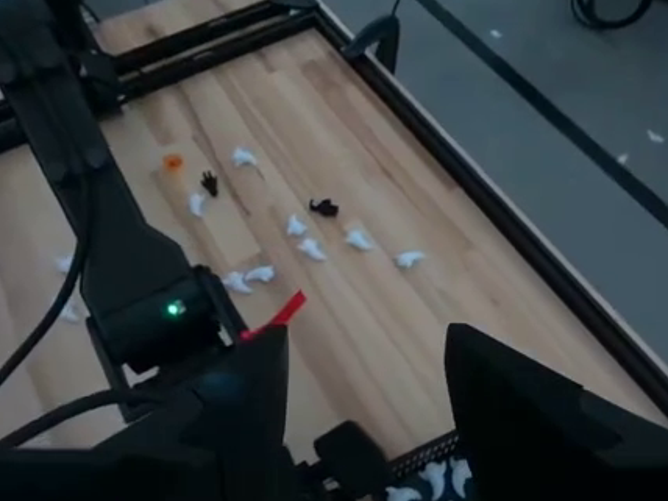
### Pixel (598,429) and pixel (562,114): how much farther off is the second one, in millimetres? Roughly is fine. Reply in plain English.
The depth offset of pixel (562,114) relative to pixel (598,429) is 1810 mm.

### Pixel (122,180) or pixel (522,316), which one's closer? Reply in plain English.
Of pixel (522,316) and pixel (122,180), the one in front from the camera's view is pixel (122,180).

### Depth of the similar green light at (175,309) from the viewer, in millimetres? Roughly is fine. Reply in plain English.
The z-distance from the camera to the similar green light at (175,309) is 295 mm.

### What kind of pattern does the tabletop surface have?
It has a wood grain pattern made of light and darker brown strips.

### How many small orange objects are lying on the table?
There is one small orange object on the table.

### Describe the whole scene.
A table in a black frame has small white pieces and a few darker or brighter ones scattered across it. Black robotic equipment with cables reaches in from the left, and two dark gripper fingers fill the bottom of the view. A grey floor with a dark stripe is visible beyond the table.

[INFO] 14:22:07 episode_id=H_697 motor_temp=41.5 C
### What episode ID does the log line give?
H_697

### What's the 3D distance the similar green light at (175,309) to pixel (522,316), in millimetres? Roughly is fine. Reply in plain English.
As the crow flies, the similar green light at (175,309) to pixel (522,316) is 396 mm.

